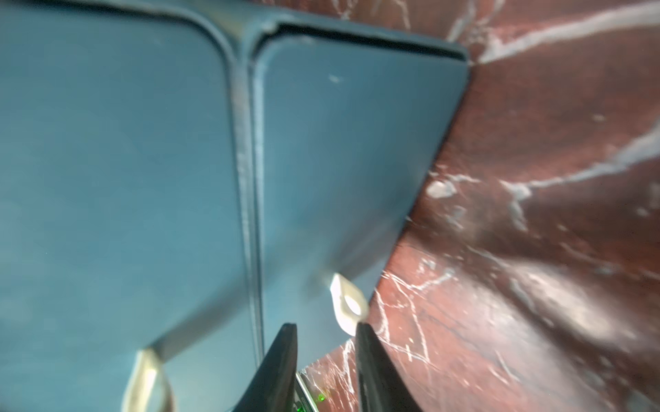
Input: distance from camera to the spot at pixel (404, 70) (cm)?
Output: 6.2 cm
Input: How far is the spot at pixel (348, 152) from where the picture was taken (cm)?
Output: 6.9 cm
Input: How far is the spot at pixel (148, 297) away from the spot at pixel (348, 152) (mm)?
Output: 68 mm
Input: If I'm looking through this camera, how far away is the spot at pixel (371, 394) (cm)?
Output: 7.1 cm
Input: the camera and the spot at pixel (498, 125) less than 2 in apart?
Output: No
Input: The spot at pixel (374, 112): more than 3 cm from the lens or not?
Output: Yes
